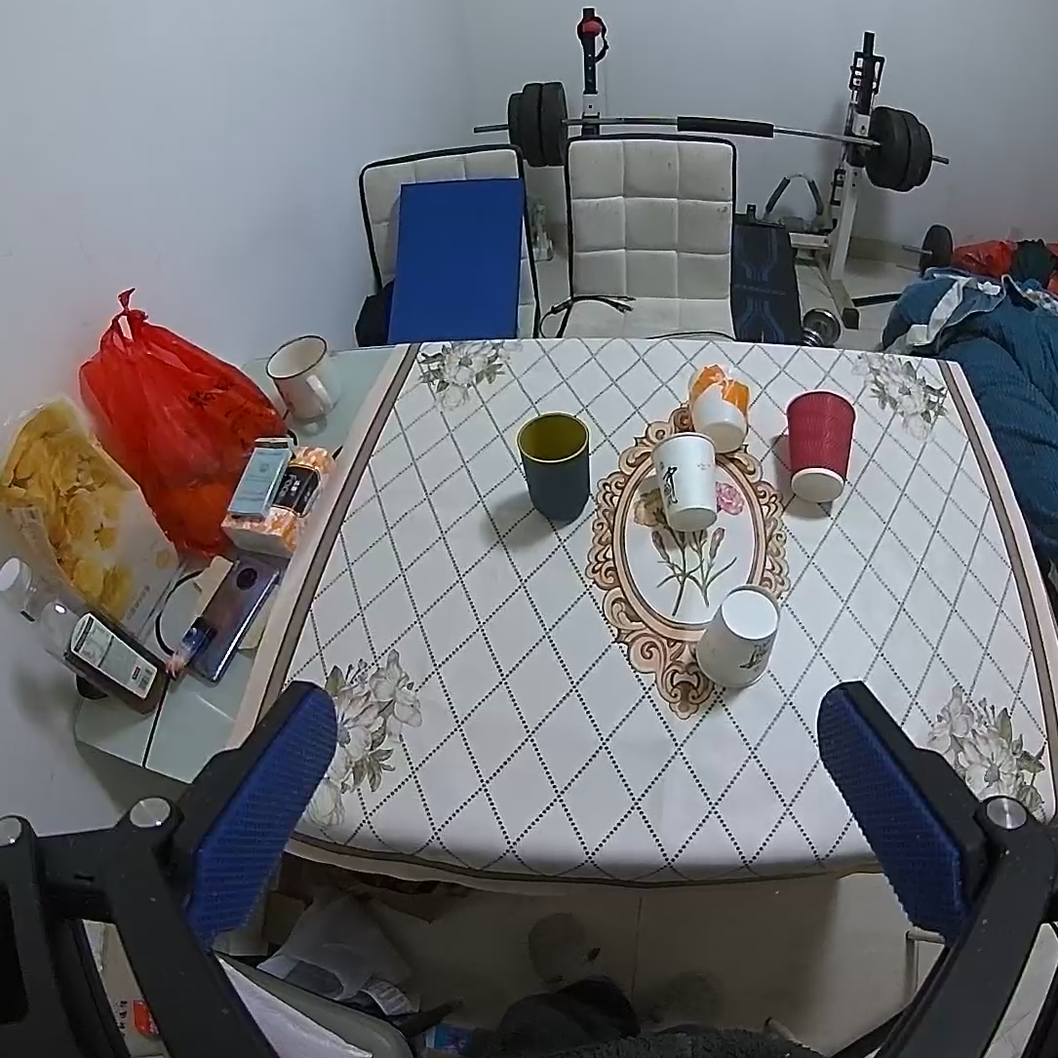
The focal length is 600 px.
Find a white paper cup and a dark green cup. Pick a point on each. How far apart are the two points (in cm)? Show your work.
White paper cup: at (685, 481), depth ≈ 62.5 cm
Dark green cup: at (556, 466), depth ≈ 59.2 cm
Offset across the image ≈ 13.5 cm
Depth offset = 62.5 − 59.2 = 3.3 cm
Straight-line distance = √(offset across the image² + depth offset²) = √(13.5² + 3.3²) = 13.9 cm
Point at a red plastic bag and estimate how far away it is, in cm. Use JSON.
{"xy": [176, 425], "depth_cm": 60.9}
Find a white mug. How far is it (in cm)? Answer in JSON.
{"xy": [302, 376], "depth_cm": 74.8}
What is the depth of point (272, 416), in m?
0.735
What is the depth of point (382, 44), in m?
1.174
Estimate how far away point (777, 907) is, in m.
0.944
